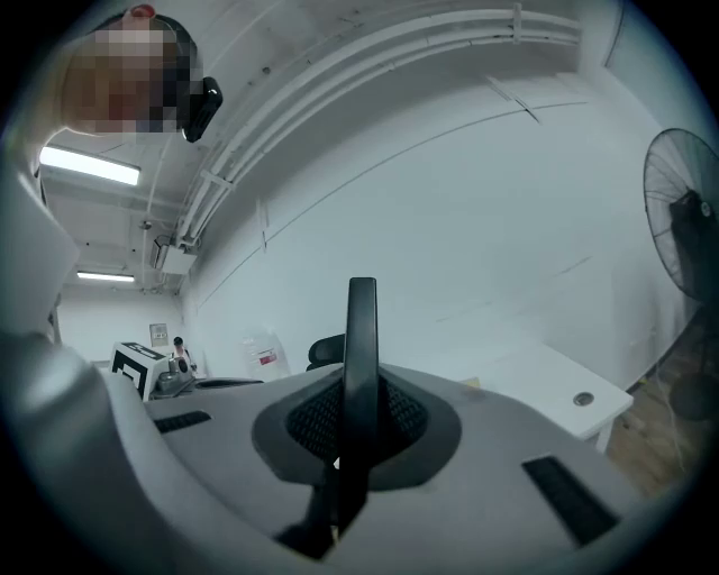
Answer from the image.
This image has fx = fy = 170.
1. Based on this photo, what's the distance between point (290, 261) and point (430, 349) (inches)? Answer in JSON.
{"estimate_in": 45.4}
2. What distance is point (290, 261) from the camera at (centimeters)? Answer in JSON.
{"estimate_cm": 127.2}
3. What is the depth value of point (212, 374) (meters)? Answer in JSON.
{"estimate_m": 2.033}
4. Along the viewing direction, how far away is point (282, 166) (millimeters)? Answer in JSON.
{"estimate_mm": 1461}
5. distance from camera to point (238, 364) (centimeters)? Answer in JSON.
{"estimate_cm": 160.8}
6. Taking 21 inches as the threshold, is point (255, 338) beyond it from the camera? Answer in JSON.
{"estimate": true}
